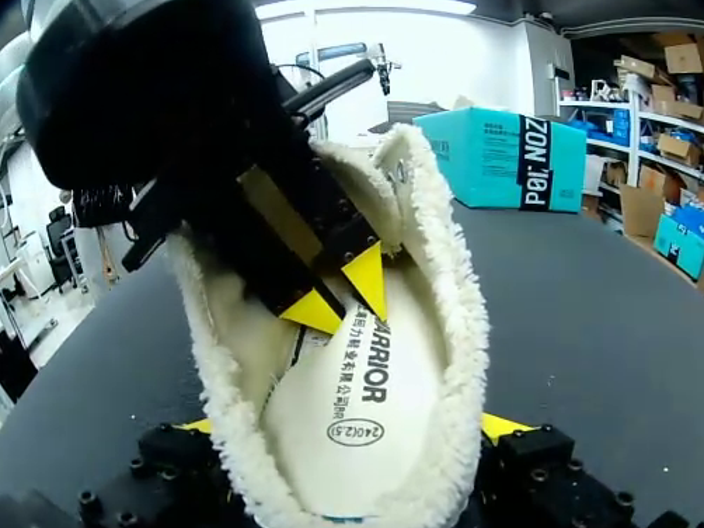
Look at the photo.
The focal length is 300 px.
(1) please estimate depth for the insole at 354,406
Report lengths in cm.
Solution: The insole at 354,406 sits about 8.1 cm away.
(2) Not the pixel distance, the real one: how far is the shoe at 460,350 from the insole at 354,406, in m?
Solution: Looks like 0.036 m.
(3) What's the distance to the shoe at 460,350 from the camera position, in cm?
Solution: 7.0 cm, roughly.
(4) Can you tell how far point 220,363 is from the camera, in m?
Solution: Roughly 0.076 m from the viewpoint.
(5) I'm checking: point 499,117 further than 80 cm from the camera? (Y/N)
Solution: N
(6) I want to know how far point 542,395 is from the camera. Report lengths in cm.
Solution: It's about 10.4 cm away.
